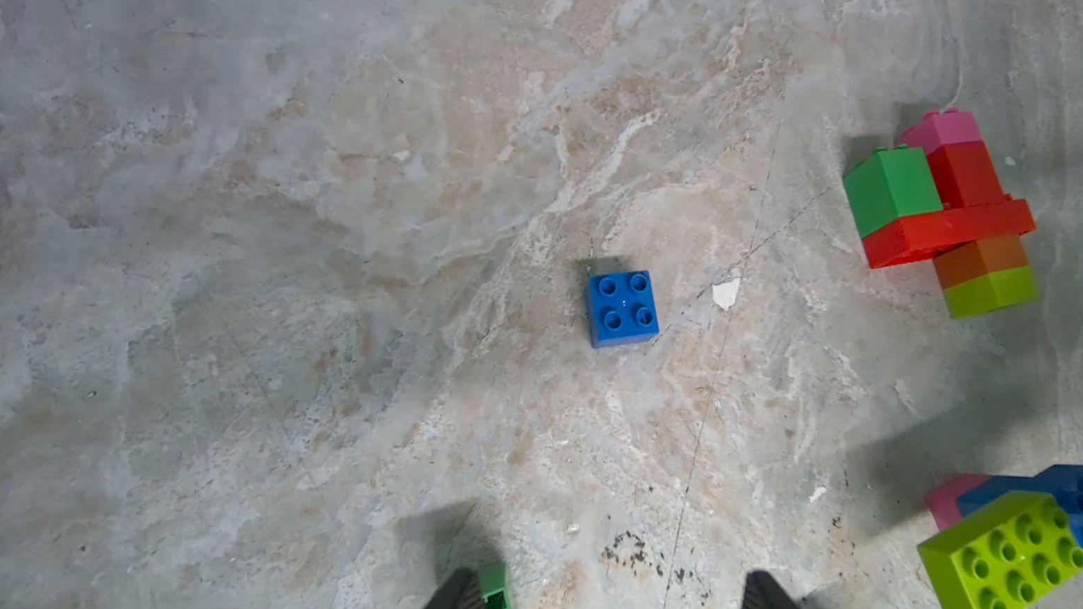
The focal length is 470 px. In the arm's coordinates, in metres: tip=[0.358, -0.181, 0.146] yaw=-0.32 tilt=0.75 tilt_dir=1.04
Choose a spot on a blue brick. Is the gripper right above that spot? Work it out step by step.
Blue brick: pixel (622, 306)
Spot straight below the gripper: (556, 507)
Gap right in the image ≈ 0.029 m
Gap up in the image ≈ 0.090 m
Image right, in the arm's axes = (cos(yaw), sin(yaw)) = (cos(-0.32), sin(-0.32)) = (0.949, -0.315)
Image up, in the arm's axes = (-sin(yaw), cos(yaw)) = (0.315, 0.949)
Move = gap right × image right + gap up × image up = 0.029 × (0.949, -0.315) + 0.090 × (0.315, 0.949) = (0.056, 0.076) m
Goal = tip + move = (0.358, -0.181) + (0.056, 0.076) = (0.414, -0.105) m
Length of the move = √(0.056² + 0.076²) = 0.094 m
Lined up (within 0.02 m)? 0.094 ≥ 0.02, so no
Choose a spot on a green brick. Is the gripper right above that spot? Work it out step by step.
Green brick: pixel (892, 190)
Spot straight below the gripper: (556, 507)
Gap right in the image ≈ 0.187 m
Gap up in the image ≈ 0.159 m
Image right, in the arm's axes = (cos(yaw), sin(yaw)) = (cos(-0.32), sin(-0.32)) = (0.949, -0.315)
Image up, in the arm's axes = (-sin(yaw), cos(yaw)) = (0.315, 0.949)
Move = gap right × image right + gap up × image up = 0.187 × (0.949, -0.315) + 0.159 × (0.315, 0.949) = (0.228, 0.092) m
Goal = tip + move = (0.358, -0.181) + (0.228, 0.092) = (0.586, -0.089) m
Length of the move = √(0.228² + 0.092²) = 0.246 m
Lined up (within 0.02 m)? 0.246 ≥ 0.02, so no
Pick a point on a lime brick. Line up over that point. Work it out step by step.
Lime brick: pixel (1009, 555)
Spot straight below the gripper: (556, 507)
Gap right in the image ≈ 0.197 m
Gap up in the image ≈ -0.019 m
Image right, in the arm's axes = (cos(yaw), sin(yaw)) = (cos(-0.32), sin(-0.32)) = (0.949, -0.315)
Image up, in the arm's axes = (-sin(yaw), cos(yaw)) = (0.315, 0.949)
Move = gap right × image right + gap up × image up = 0.197 × (0.949, -0.315) + (-0.019) × (0.315, 0.949) = (0.181, -0.080) m
Goal = tip + move = (0.358, -0.181) + (0.181, -0.080) = (0.539, -0.261) m
Length of the move = √(0.181² + (-0.080)²) = 0.198 m
Lined up to begin with (within 0.02 m)? 0.198 ≥ 0.02, so no
